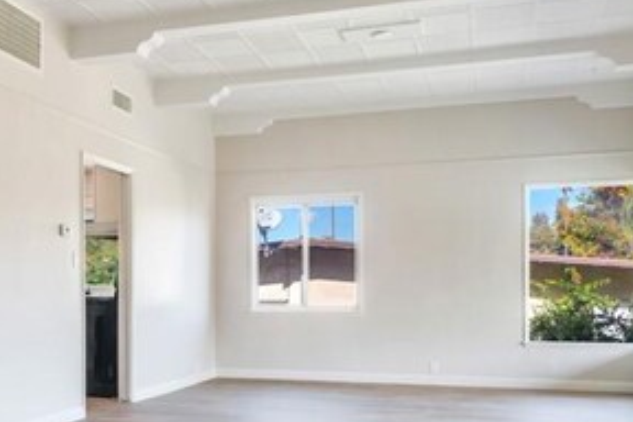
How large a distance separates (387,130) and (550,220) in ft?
6.58

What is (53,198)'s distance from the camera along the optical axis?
5.53 metres

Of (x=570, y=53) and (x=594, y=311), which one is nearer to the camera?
(x=570, y=53)

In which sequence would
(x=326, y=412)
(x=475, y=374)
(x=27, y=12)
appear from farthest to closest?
1. (x=475, y=374)
2. (x=326, y=412)
3. (x=27, y=12)

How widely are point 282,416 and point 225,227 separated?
3.44m

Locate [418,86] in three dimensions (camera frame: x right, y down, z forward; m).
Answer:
(0.99, -1.23, 7.97)

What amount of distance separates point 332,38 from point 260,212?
3074 mm

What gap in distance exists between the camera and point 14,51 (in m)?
5.18

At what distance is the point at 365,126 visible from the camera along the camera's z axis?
8.87 metres

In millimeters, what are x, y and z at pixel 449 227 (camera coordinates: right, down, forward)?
(1429, 211, 8577)

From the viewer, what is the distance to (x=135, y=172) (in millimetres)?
6974

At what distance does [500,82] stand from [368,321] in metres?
2.88

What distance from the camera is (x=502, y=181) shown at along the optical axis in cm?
853

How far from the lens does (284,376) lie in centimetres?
869

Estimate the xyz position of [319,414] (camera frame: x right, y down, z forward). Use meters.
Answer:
(0.02, 1.74, 6.26)

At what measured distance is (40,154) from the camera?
541cm

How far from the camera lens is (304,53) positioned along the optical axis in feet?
22.5

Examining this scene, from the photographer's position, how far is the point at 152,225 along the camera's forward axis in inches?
287

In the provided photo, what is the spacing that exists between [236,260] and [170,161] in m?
1.75

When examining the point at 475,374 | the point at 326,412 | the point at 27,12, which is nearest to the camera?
the point at 27,12

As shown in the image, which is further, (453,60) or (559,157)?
(559,157)

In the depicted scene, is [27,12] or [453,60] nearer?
[27,12]

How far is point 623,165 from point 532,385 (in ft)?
8.04
